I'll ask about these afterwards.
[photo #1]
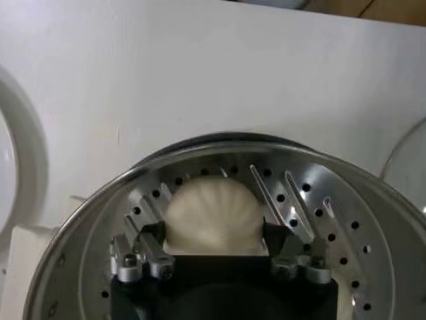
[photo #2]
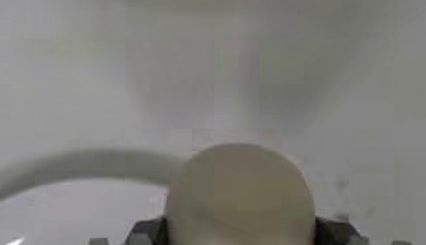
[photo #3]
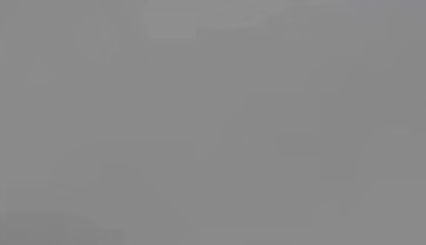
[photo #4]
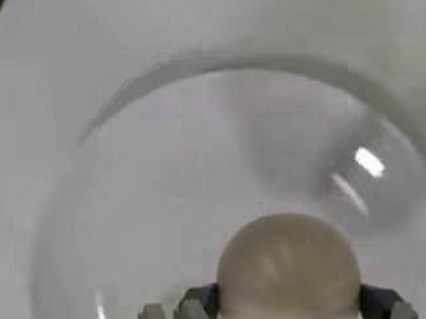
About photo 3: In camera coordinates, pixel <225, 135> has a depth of 0.655 m.
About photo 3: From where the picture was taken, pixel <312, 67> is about 0.640 m away.
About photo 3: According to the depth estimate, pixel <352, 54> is 0.632 m from the camera.
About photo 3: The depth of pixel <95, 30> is 0.689 m.
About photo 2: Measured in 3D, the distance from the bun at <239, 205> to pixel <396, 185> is 0.275 m.
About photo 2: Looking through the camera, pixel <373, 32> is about 0.449 m away.
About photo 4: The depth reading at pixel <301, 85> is 0.297 m.
